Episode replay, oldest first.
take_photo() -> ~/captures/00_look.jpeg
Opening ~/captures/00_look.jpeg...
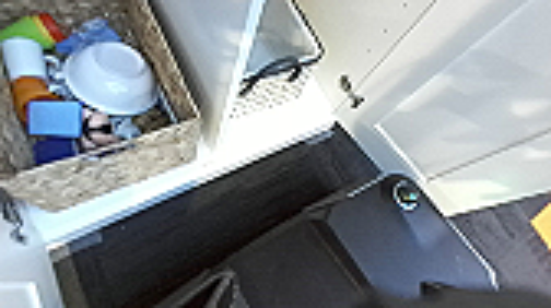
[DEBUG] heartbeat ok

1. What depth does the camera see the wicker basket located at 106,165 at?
50.1 centimeters
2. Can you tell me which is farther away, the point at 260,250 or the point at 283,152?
the point at 283,152
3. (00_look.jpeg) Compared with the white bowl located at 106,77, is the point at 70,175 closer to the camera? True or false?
true
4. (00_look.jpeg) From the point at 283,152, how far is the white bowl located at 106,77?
49.1 centimeters
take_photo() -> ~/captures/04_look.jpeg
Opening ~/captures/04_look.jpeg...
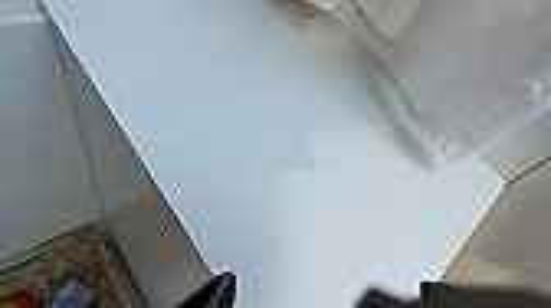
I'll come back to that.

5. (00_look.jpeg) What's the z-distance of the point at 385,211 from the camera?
58.2 centimeters
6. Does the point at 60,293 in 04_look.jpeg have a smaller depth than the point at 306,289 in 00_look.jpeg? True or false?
false
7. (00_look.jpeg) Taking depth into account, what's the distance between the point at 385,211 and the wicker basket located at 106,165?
52.2 centimeters
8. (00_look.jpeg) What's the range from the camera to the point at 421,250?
56.0 centimeters
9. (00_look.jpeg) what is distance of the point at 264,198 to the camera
81.4 centimeters
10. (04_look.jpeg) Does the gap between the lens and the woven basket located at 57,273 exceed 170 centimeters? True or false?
false
